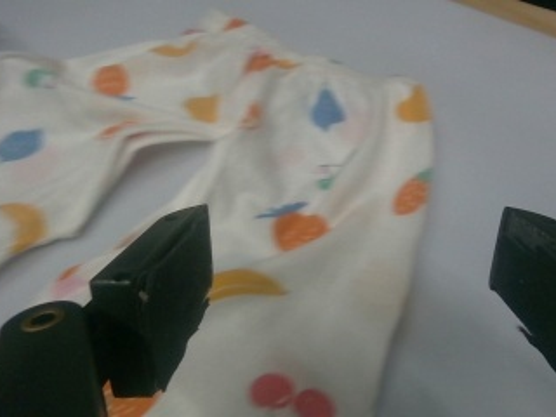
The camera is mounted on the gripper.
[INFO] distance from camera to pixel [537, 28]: 13.9 inches
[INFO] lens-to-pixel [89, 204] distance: 8.6 inches
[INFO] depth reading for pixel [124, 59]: 11.9 inches
